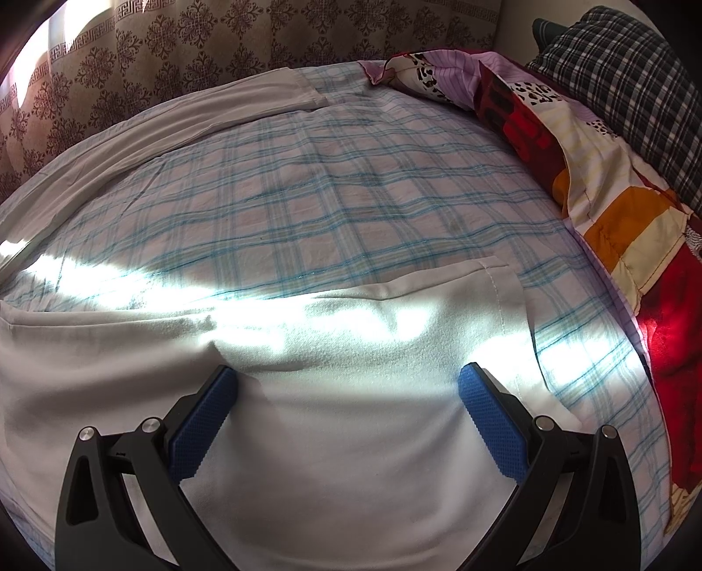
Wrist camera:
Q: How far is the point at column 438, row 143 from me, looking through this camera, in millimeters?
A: The point at column 438, row 143 sits about 208 millimeters away.
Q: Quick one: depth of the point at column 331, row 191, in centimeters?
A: Roughly 16.2 centimeters.
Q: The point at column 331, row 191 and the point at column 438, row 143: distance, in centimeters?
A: Around 12.3 centimeters, point to point.
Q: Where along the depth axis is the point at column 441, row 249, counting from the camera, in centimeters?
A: It's about 13.9 centimeters away.
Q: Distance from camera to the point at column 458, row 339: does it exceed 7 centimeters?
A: yes
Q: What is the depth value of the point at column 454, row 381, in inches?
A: Maybe 4.0 inches.
